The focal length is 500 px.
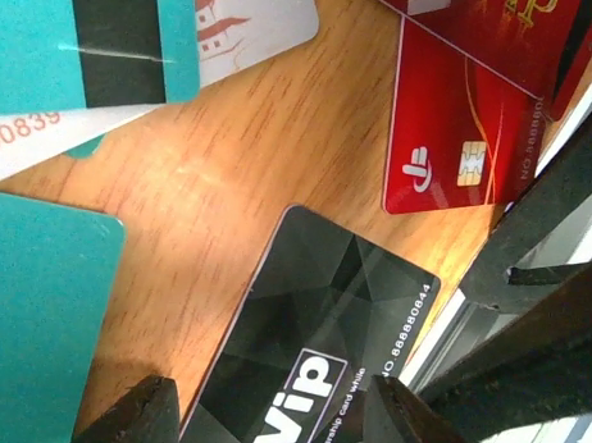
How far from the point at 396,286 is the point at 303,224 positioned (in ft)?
0.110

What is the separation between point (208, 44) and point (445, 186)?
0.227 feet

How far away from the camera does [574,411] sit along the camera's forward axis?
65 mm

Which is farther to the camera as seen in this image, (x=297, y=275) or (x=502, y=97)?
(x=502, y=97)

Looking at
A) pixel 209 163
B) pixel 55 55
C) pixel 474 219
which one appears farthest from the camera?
pixel 474 219

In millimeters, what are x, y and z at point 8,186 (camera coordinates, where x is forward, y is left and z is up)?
(73, 43, 5)

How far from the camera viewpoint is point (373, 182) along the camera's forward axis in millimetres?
112

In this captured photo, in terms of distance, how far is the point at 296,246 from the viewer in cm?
10.4

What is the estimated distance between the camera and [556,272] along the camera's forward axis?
13.8cm

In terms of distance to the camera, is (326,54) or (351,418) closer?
(326,54)

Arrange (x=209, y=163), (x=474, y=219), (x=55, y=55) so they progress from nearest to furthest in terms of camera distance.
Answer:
(x=55, y=55) → (x=209, y=163) → (x=474, y=219)

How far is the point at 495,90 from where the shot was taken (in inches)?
4.93

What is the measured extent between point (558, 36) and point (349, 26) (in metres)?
0.067

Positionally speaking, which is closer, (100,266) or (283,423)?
(100,266)

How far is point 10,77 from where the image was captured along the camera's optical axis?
6.7cm

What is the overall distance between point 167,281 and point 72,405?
2.6cm

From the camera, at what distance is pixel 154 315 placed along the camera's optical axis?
0.298 feet

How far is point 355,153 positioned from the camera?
107 mm

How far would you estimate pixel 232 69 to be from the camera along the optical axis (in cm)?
8.5

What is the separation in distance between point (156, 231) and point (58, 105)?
27 millimetres

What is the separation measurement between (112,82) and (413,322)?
0.092 meters

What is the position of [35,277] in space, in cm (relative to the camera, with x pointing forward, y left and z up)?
(7.5, 4.0, -0.9)

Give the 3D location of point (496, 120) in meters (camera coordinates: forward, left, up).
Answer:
(0.128, -0.050, 0.025)
